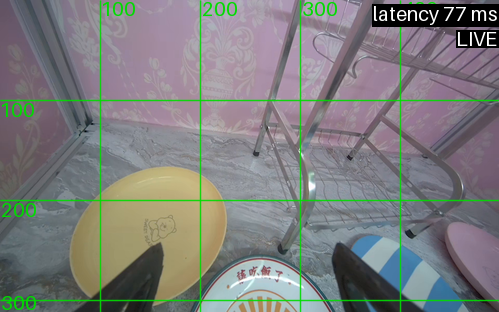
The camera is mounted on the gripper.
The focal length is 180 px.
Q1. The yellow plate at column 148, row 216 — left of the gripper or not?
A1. yep

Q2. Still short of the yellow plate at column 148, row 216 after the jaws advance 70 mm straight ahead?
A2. yep

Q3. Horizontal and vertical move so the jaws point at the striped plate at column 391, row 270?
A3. Shift it 262 mm right and 230 mm down.

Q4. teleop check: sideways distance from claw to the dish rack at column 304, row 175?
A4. Should be 79 mm right.

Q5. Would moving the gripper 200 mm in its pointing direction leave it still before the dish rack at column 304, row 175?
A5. nope

